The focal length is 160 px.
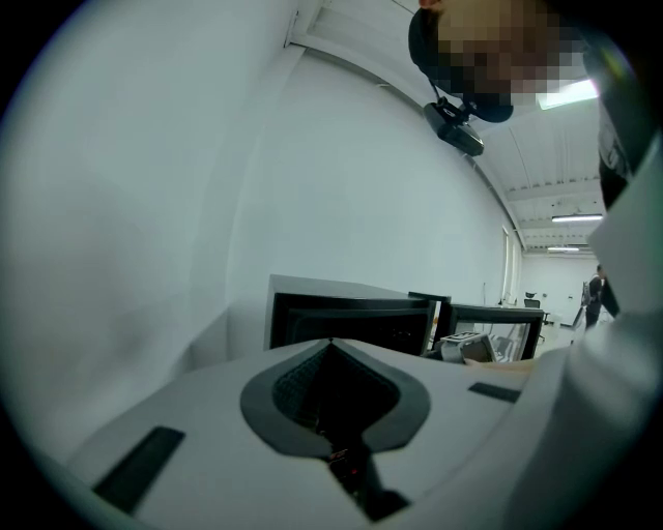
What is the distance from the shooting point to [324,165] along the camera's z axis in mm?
698

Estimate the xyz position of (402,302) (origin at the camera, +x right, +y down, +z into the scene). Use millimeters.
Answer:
(140, 75, 290)

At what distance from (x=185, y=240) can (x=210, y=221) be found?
0.125 metres

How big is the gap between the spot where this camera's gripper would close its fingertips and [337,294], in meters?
0.148

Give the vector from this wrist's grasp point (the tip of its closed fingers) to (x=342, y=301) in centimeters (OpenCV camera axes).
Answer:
(0.9, 0.3, 12.5)

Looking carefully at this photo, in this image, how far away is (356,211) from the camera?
77.2 cm

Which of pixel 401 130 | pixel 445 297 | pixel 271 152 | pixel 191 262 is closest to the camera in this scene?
pixel 445 297

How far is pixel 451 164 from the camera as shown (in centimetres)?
113.9

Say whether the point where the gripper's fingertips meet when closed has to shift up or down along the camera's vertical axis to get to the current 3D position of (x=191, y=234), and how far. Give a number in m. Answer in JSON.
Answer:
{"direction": "up", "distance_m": 0.168}

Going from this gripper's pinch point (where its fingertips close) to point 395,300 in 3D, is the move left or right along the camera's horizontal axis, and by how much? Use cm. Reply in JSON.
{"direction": "right", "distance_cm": 11.3}

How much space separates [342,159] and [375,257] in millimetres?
550

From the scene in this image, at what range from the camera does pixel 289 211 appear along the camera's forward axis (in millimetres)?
649

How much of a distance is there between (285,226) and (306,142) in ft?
1.478

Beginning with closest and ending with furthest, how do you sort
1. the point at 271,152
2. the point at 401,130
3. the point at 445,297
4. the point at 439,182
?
1. the point at 445,297
2. the point at 271,152
3. the point at 401,130
4. the point at 439,182

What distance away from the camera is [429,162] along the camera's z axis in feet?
3.285

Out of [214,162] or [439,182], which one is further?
[439,182]

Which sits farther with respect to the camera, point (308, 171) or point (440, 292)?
point (440, 292)

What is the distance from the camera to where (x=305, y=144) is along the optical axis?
2.151 ft

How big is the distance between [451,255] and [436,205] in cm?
43.1

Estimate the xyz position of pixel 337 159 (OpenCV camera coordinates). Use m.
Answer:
(0.029, -0.546, 0.720)

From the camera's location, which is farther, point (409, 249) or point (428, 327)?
point (409, 249)

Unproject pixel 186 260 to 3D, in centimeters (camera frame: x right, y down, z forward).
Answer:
(-54.1, -1.8, 46.4)

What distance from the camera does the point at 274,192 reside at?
2.033 feet

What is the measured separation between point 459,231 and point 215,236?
1746mm

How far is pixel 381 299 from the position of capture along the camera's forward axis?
0.268 m

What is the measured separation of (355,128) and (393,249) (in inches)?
30.14

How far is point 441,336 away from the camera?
294mm
